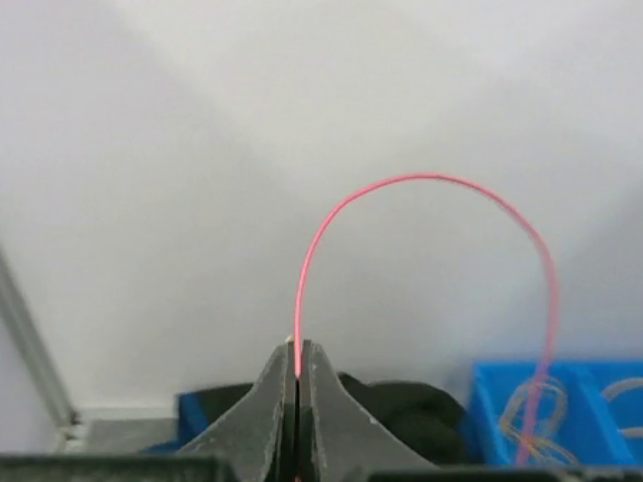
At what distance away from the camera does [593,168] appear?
68.6cm

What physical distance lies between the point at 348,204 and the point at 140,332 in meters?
0.37

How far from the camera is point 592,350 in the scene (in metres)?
0.85

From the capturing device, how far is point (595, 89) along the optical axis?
0.63 meters

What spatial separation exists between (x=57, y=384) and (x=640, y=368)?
885 millimetres

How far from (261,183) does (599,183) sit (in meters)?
0.41

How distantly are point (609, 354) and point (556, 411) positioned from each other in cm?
12.6

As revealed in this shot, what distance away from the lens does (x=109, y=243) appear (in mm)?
733

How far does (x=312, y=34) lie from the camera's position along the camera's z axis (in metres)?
0.60

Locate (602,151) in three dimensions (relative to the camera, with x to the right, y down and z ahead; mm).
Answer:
(332, -105, 675)

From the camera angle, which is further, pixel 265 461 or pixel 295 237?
pixel 295 237

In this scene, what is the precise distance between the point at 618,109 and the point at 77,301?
2.419 ft

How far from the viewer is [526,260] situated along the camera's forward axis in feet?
2.48

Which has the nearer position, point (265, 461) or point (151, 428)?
point (265, 461)

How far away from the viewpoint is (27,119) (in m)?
0.64

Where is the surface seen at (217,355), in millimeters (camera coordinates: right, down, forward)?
(-160, 177, 845)

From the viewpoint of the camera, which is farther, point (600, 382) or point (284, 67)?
point (600, 382)

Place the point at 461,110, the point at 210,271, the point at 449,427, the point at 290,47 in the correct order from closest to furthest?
the point at 290,47 → the point at 461,110 → the point at 449,427 → the point at 210,271

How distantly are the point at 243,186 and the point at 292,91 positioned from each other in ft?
0.43

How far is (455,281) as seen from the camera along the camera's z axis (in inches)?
30.45

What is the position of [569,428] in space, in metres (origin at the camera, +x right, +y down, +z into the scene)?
(0.356, 0.269, 0.788)

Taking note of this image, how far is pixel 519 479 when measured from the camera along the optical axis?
0.106 ft

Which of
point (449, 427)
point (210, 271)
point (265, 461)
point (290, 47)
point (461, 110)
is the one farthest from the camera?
point (210, 271)
